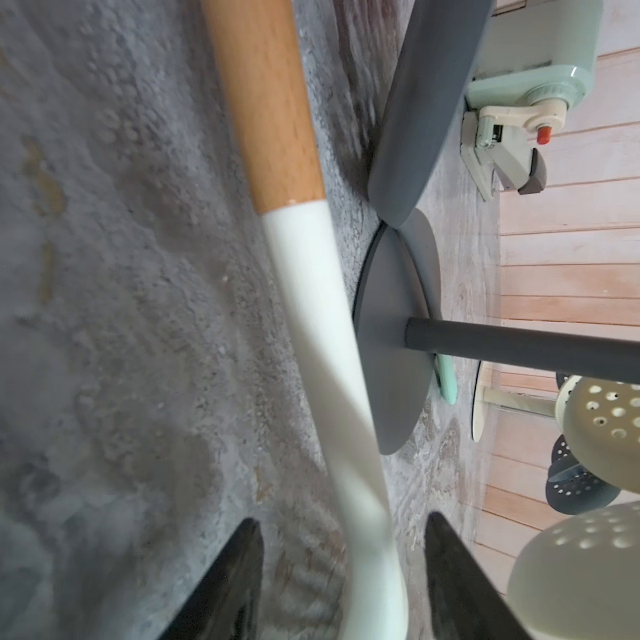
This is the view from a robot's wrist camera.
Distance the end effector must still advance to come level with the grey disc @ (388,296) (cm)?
10.9 centimetres
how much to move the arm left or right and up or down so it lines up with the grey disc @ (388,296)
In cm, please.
2.2 centimetres right, then 1.8 centimetres up
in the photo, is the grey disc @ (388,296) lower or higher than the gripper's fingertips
higher
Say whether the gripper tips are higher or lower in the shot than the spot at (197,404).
lower
